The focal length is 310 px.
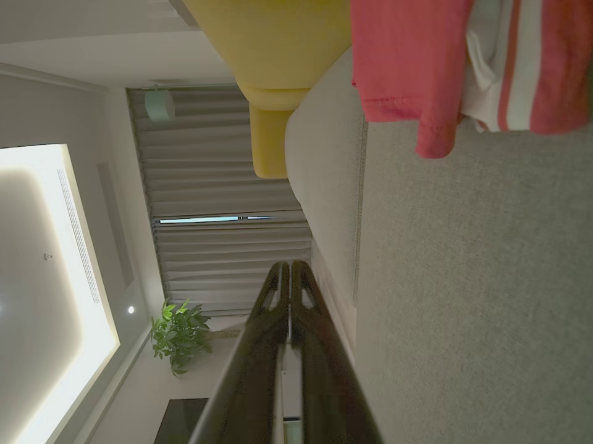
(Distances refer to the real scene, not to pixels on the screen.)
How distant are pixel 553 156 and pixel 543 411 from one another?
0.11m

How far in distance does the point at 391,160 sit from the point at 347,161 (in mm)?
307

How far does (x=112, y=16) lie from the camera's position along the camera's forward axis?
4.989ft

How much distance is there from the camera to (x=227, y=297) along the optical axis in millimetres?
4100

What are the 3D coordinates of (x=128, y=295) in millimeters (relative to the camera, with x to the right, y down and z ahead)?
(-2075, 911, 3620)

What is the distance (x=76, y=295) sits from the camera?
2.92 meters

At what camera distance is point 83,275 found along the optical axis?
304.3 cm

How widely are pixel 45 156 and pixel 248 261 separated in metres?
2.37

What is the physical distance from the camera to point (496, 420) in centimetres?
15.0

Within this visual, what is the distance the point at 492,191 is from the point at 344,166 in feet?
1.47

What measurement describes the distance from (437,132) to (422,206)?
8.3 centimetres

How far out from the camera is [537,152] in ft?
0.44

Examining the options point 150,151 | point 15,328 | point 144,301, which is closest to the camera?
point 15,328

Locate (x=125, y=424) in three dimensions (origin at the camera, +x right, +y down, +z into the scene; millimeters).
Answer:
(-1614, 1907, 2621)

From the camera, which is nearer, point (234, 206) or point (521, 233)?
point (521, 233)

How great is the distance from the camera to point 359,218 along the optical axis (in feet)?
1.91

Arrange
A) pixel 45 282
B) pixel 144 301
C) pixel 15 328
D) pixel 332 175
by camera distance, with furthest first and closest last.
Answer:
pixel 144 301
pixel 45 282
pixel 15 328
pixel 332 175

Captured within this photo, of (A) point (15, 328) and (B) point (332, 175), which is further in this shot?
(A) point (15, 328)

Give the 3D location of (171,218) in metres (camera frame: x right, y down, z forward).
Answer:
(-1.560, -0.042, 3.753)

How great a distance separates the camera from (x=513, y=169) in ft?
0.47

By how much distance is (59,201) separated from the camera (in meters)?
2.78

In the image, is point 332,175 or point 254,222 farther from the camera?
point 254,222

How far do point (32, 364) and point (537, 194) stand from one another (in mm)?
3386
